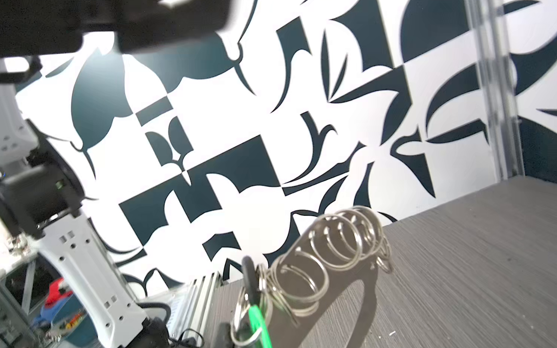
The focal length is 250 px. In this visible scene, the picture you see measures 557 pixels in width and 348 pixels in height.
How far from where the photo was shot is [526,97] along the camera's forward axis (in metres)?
0.593

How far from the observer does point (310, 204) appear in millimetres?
670

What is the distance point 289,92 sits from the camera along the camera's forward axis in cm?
59.9

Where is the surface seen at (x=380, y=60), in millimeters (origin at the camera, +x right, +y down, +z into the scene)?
(208, -224, 601)

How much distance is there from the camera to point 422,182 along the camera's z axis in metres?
0.676

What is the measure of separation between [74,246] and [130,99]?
39.2cm

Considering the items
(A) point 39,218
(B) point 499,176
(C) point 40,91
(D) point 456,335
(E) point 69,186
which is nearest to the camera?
(A) point 39,218

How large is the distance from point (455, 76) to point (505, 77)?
8.1 cm

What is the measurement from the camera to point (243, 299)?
0.250 ft

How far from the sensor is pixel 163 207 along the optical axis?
0.638m

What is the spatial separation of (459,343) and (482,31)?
1.773 feet

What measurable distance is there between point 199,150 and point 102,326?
1.320ft

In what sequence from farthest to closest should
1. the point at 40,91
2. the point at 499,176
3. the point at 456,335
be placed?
the point at 499,176 > the point at 40,91 > the point at 456,335

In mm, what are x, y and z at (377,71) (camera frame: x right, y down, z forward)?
(203, -204, 606)

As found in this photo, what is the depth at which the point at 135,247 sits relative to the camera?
25.96 inches

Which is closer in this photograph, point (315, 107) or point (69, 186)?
point (69, 186)

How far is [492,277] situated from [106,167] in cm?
79.6

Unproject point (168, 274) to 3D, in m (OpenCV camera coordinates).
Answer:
(-0.332, 0.282, 0.689)

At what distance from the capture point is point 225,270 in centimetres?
69.8

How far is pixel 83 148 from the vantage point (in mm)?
580

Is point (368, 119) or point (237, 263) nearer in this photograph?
point (368, 119)

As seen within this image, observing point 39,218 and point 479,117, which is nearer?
point 39,218

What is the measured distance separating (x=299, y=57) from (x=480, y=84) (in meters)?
0.384
